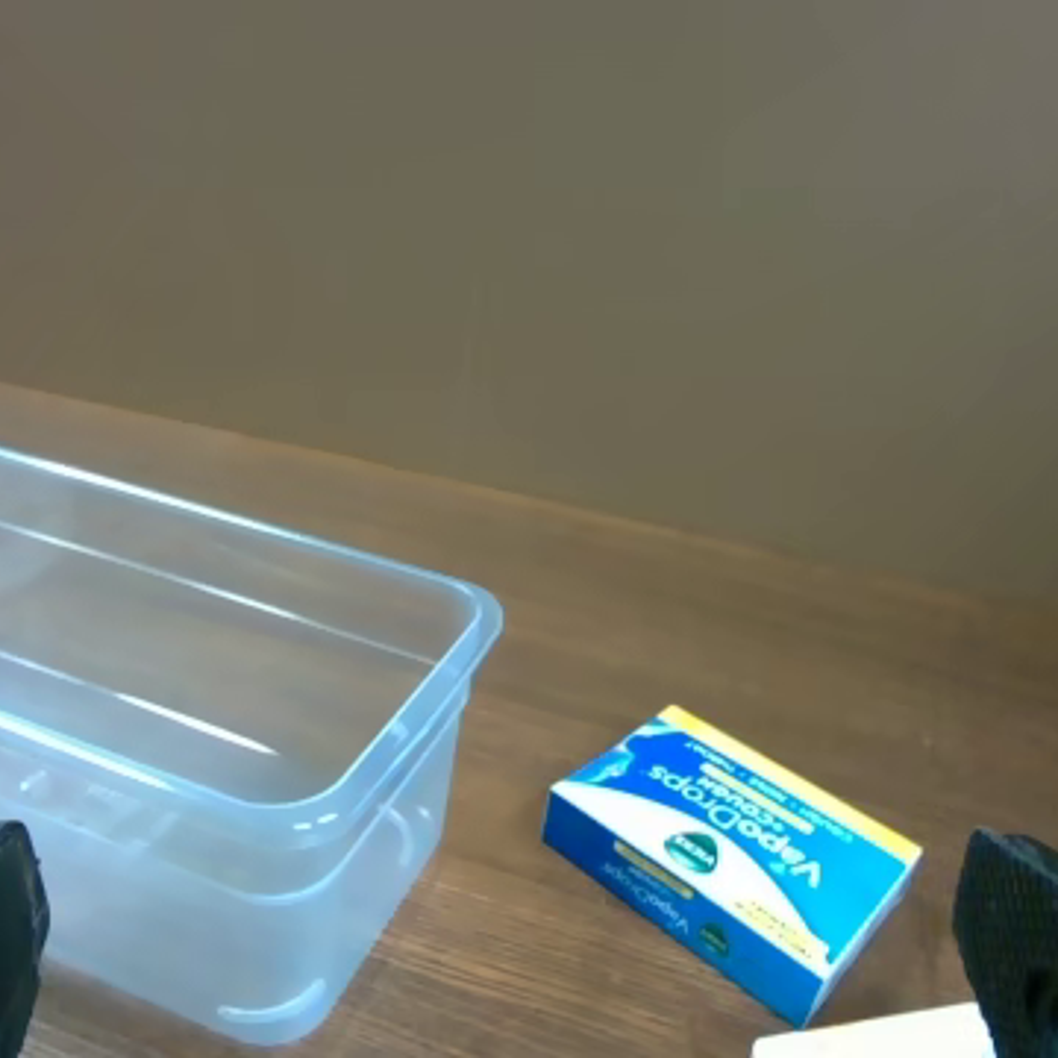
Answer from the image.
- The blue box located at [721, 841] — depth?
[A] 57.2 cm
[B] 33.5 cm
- [B] 33.5 cm
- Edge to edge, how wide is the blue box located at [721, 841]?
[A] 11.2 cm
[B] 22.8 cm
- [A] 11.2 cm
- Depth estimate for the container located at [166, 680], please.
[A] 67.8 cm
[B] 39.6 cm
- [B] 39.6 cm
